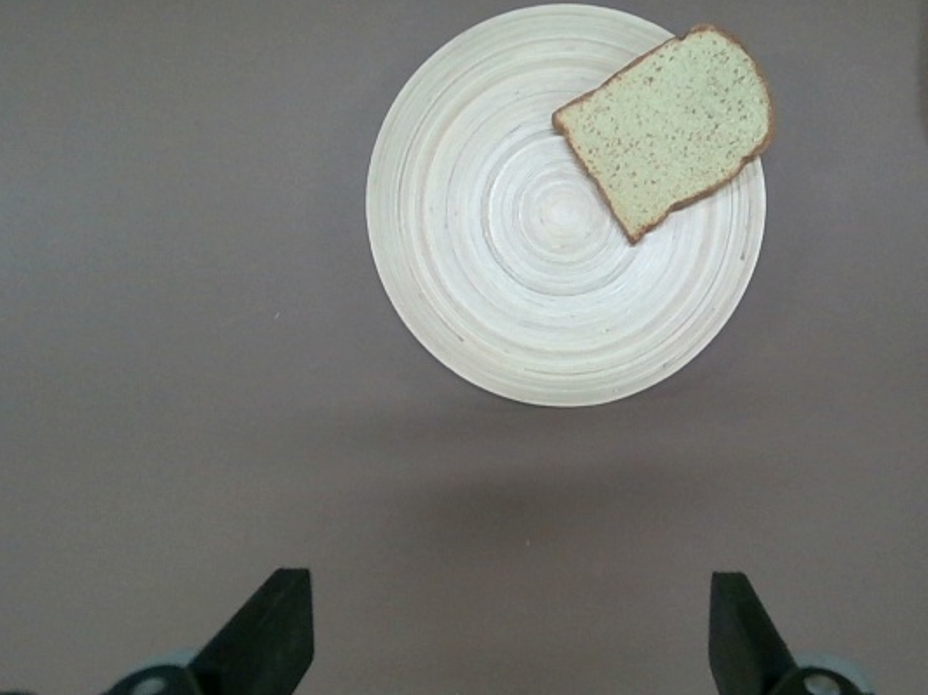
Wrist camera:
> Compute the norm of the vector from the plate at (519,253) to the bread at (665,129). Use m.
The segment joining the plate at (519,253) and the bread at (665,129) has a length of 0.146 m.
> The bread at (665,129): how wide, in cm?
The width across the bread at (665,129) works out to 14.2 cm.
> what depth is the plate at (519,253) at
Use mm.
The plate at (519,253) sits 540 mm from the camera.
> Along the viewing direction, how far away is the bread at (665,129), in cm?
The distance from the camera to the bread at (665,129) is 49.7 cm.
